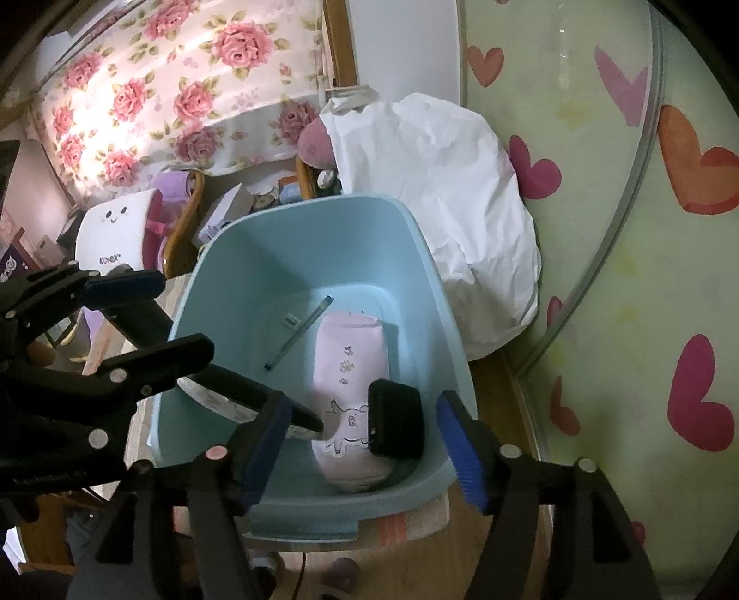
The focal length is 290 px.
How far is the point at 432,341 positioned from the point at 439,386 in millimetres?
40

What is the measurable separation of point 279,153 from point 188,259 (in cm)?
50.2

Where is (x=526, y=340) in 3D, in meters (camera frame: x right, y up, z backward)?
(0.510, -0.064, -0.791)

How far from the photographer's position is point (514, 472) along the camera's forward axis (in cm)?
6.4

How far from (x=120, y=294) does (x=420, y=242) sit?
24.8cm

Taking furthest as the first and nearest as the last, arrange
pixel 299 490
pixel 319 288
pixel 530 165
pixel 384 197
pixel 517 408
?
pixel 517 408
pixel 530 165
pixel 319 288
pixel 384 197
pixel 299 490

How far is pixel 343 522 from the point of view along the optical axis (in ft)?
0.453

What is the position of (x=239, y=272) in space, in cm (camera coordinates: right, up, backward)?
(-16.9, 6.4, -35.6)

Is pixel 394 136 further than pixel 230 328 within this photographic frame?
Yes

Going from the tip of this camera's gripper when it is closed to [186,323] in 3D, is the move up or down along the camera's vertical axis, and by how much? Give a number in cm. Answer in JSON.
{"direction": "up", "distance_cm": 3.3}

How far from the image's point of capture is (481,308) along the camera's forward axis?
2.178ft

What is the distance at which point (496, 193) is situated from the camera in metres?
0.593

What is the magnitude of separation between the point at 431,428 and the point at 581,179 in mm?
567

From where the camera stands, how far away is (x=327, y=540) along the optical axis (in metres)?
0.133

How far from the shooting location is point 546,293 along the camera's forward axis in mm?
645

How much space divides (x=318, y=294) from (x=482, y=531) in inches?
36.87

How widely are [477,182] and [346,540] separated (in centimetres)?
72.6

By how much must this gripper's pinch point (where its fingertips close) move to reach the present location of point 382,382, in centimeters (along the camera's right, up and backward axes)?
(1.7, -2.9, -16.3)

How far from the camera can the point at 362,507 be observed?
140 millimetres

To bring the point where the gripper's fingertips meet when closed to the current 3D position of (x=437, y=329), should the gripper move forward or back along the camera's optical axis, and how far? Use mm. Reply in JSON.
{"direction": "forward", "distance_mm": 94}

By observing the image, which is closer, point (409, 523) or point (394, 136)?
point (409, 523)

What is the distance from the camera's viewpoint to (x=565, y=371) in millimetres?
633

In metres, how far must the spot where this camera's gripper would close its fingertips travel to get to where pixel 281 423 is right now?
0.045

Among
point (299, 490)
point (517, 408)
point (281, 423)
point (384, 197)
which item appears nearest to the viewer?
point (281, 423)

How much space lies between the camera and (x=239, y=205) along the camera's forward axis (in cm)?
82.1

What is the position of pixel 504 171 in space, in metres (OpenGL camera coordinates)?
(0.363, 0.385, -0.600)
